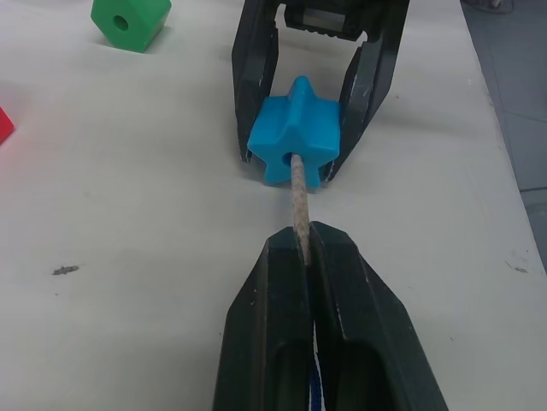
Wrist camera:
Operator: Could you check which is nearer to the camera, the spot at column 211, row 169 or the small blue star-shaped plastic block at column 295, row 132?
A: the small blue star-shaped plastic block at column 295, row 132
B: the spot at column 211, row 169
Robot: A
Operator: Roughly how far is the small blue star-shaped plastic block at column 295, row 132 from the spot at column 265, row 198 in the actual scene?
A: 2.8in
B: 1.9in
C: 1.3in
Robot: C
Operator: Find which of the spot at column 322, row 230 and the spot at column 133, row 278 lies farther from the camera.
A: the spot at column 322, row 230
B: the spot at column 133, row 278
Robot: B
Operator: How far is the spot at column 293, row 110 from the spot at column 352, row 136?
Robot: 1.0in
Operator: What's the camera's distance to the spot at column 109, row 337?
A: 4.0in
B: 2.1in
Robot: A
